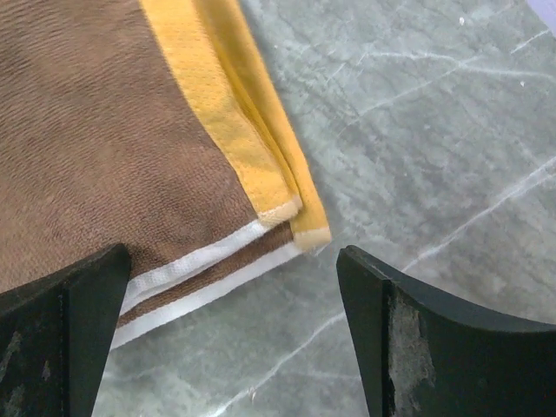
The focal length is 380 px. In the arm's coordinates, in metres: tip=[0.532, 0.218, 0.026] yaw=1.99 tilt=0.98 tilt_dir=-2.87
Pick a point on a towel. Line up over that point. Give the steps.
Towel: at (82, 130)
Spot straight below the gripper: (230, 253)
Offset right in the image ~ -0.060 m
Offset up in the image ~ 0.049 m
Image right, in the arm's axes = (cos(yaw), sin(yaw)) = (cos(1.99), sin(1.99)) = (-0.407, 0.913)
Image up, in the arm's axes = (-sin(yaw), cos(yaw)) = (-0.913, -0.407)
Move = offset right * image right + offset up * image up = -0.060 * (-0.407, 0.913) + 0.049 * (-0.913, -0.407) = (-0.020, -0.075) m
New position = tip + move = (0.532, 0.218) + (-0.020, -0.075) = (0.512, 0.143) m
Distance to move = sqrt((-0.020)**2 + (-0.075)**2) = 0.078 m
Lined up before the move (within 0.02 m)? 0.078 >= 0.02, so no
